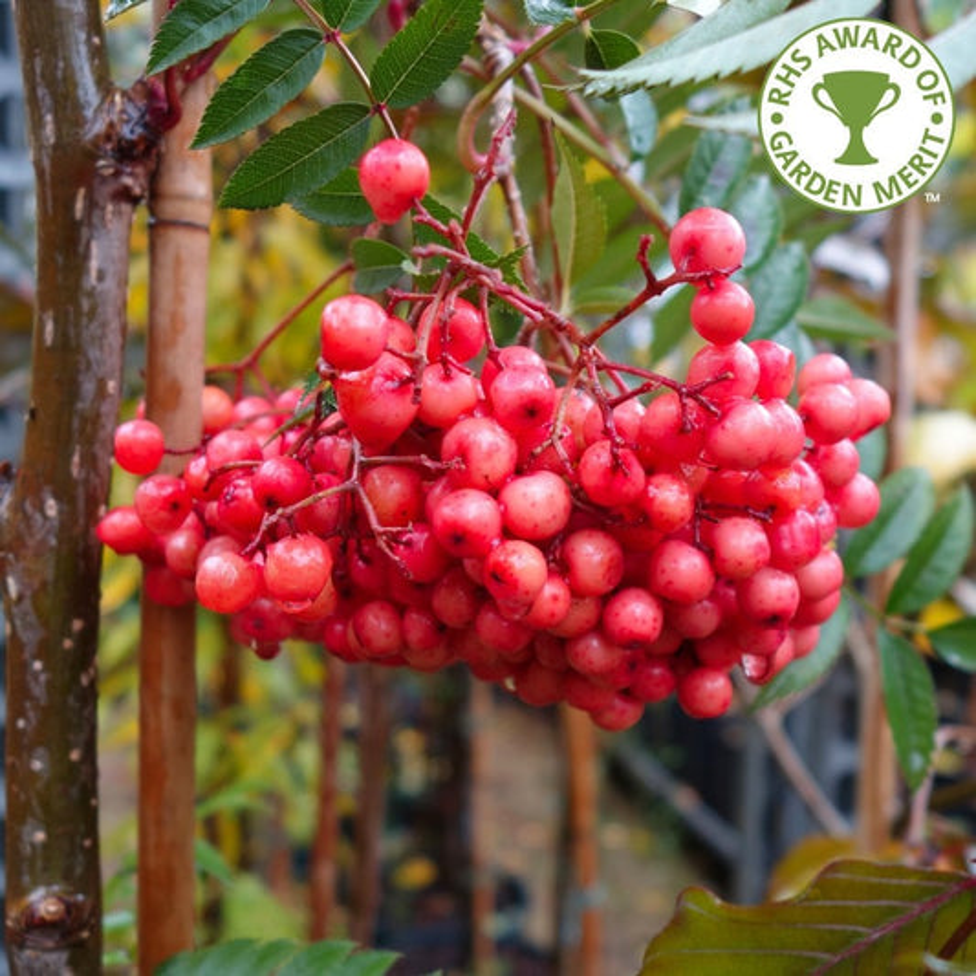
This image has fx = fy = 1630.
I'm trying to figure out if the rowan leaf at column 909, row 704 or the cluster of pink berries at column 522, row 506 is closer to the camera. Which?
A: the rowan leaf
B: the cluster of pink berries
B: the cluster of pink berries
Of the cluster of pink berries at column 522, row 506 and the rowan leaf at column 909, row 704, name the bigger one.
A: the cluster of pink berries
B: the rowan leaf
A: the cluster of pink berries
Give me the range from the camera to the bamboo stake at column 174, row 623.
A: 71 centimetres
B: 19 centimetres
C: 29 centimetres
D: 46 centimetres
C: 29 centimetres
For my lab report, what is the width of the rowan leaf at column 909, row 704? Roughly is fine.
1 centimetre
